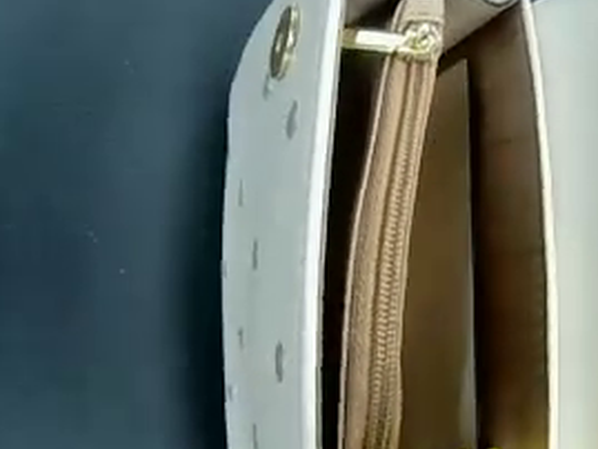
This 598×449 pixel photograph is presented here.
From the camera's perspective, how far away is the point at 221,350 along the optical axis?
0.626 feet

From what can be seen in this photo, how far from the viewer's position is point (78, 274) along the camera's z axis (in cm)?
17.1

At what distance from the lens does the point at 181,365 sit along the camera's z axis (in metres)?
0.184

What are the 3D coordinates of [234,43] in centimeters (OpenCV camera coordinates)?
(-3.5, -8.2, 20.6)

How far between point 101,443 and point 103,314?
0.050 metres

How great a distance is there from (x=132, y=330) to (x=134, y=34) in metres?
0.120

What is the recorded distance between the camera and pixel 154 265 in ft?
0.605

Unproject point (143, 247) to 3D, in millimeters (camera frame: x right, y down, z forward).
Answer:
(-64, 8, 183)

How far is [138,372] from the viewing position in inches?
6.94

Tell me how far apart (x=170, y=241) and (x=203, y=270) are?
0.060 feet

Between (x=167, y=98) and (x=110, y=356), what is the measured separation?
10.4cm

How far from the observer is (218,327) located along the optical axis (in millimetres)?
192

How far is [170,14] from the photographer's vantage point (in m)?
0.193

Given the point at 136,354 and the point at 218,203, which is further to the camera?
the point at 218,203

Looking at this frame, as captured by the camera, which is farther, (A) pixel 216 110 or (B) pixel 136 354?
(A) pixel 216 110

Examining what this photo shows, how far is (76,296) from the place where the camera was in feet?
0.556

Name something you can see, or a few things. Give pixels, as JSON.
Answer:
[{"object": "zipper", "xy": [381, 285]}]
